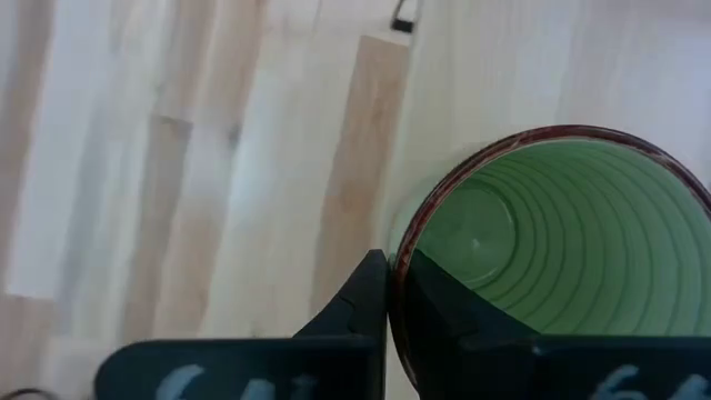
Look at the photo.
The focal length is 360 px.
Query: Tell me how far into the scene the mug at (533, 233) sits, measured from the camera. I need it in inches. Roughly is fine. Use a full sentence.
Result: The mug at (533, 233) lies at roughly 6 in from the camera.
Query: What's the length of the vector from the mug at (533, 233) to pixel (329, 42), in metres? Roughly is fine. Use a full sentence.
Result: The mug at (533, 233) and pixel (329, 42) sit about 0.27 m from each other.
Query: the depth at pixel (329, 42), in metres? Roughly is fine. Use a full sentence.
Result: The estimated depth of pixel (329, 42) from the camera is 0.34 m.
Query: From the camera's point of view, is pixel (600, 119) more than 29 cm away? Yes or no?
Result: no
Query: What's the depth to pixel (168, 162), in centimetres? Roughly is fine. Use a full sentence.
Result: The distance from the camera to pixel (168, 162) is 33 cm.
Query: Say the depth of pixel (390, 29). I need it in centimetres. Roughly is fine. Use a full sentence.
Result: From the viewpoint of this photo, pixel (390, 29) is 34 cm away.
